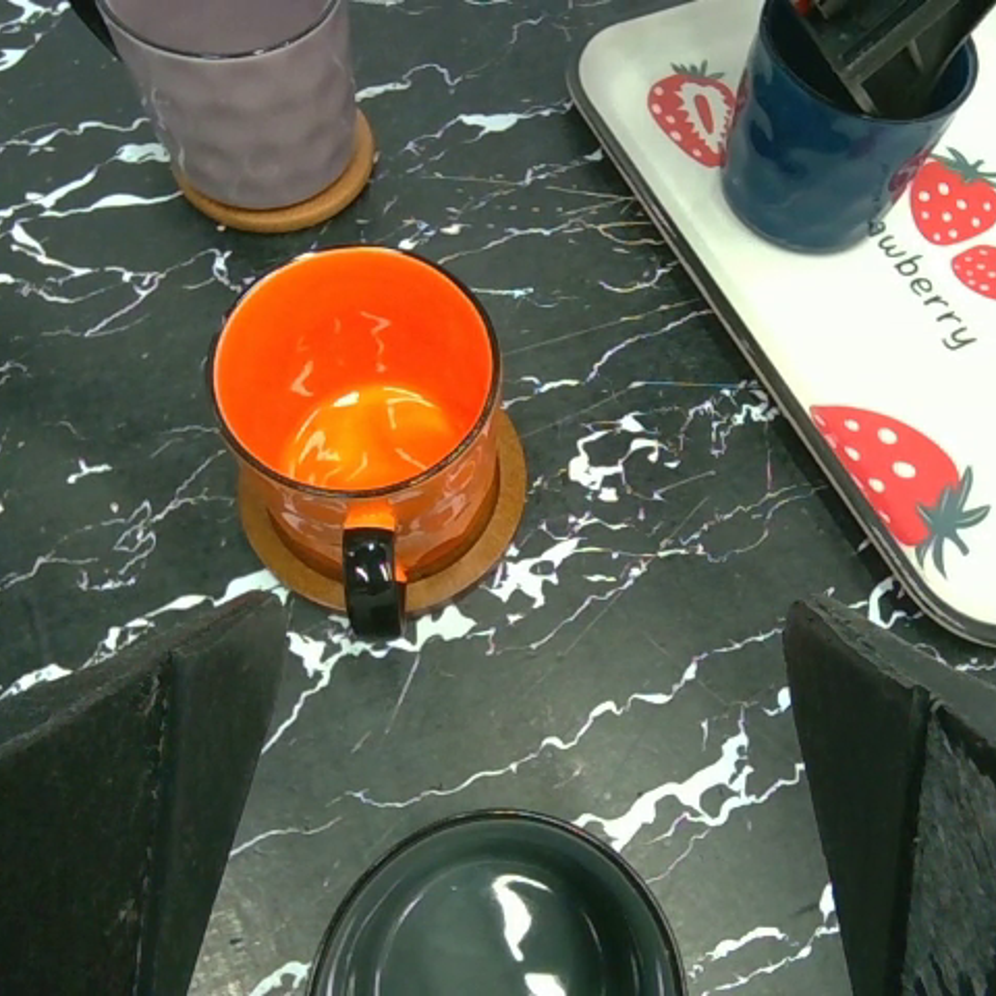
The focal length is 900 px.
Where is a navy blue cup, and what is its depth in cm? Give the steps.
Location: (822, 160)
Endpoints: (735, 112), (927, 156)
Span in pixels = sqrt((927 - 735)^2 + (156 - 112)^2) = 197 px
Actual span: about 8.2 cm
Distance from the camera = focal length * actual span / span in pixels = 900 * 8.2 / 197 = 37.5 cm
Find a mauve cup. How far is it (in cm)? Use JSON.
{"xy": [235, 63], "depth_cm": 31.6}
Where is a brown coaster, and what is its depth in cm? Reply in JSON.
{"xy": [285, 218], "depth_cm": 39.1}
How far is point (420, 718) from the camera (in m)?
0.32
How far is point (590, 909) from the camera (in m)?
0.29
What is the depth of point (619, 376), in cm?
38.7
